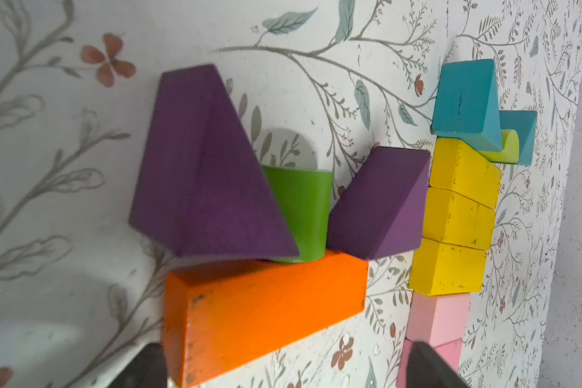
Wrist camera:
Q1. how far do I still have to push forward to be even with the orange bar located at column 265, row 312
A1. The orange bar located at column 265, row 312 is 0.4 inches ahead.

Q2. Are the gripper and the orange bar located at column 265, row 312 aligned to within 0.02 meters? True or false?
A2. True.

